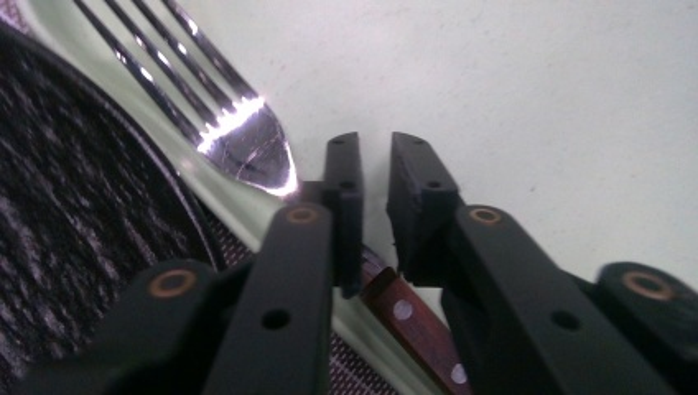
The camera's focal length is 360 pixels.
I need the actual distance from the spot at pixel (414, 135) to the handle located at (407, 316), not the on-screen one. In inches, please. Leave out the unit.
2.1
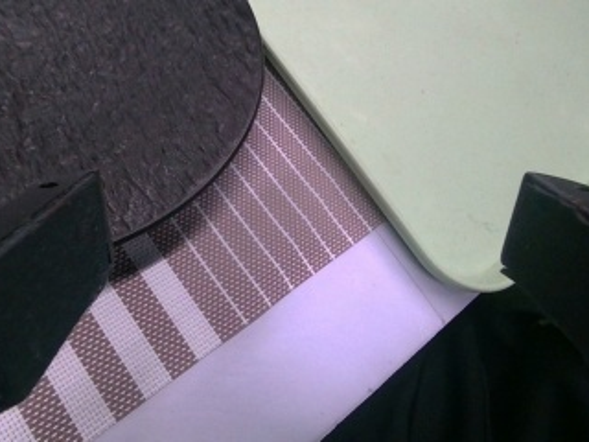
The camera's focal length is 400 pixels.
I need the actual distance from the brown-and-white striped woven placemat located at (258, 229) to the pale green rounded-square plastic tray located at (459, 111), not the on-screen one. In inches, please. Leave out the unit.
5.7
